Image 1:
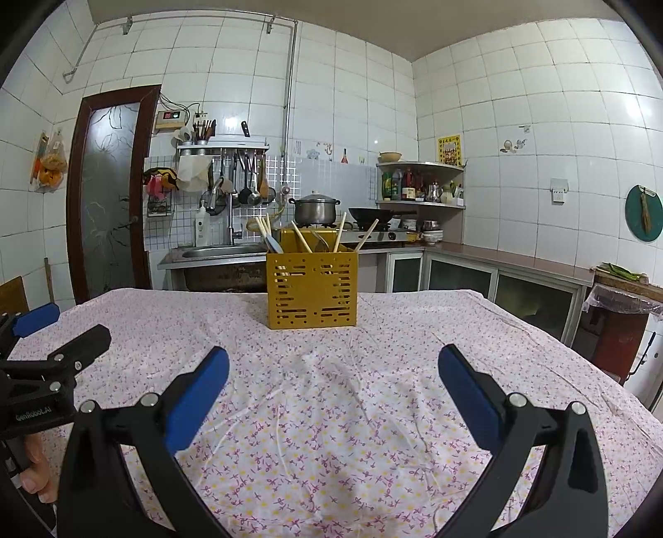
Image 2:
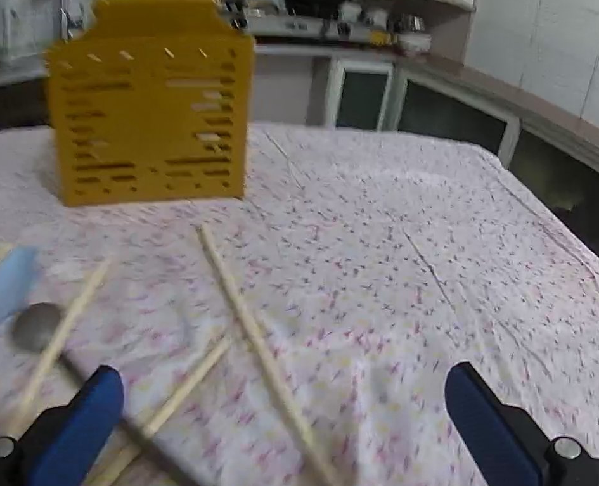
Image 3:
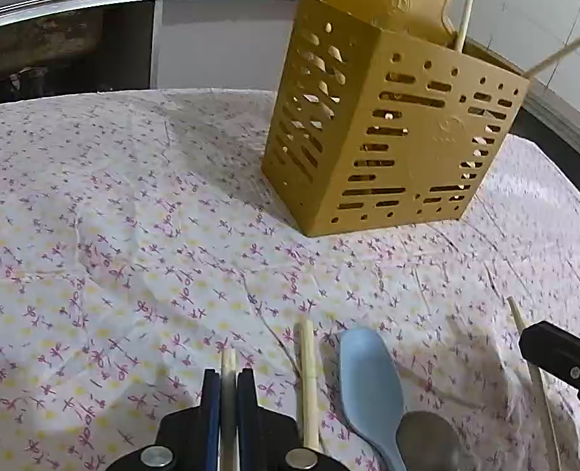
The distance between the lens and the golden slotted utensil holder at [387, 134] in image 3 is 206 mm.
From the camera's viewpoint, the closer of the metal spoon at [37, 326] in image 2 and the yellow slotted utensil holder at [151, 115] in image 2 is the metal spoon.
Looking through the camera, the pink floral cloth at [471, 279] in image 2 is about 264 mm away.
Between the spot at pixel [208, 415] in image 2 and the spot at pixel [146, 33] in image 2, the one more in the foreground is the spot at pixel [208, 415] in image 2.
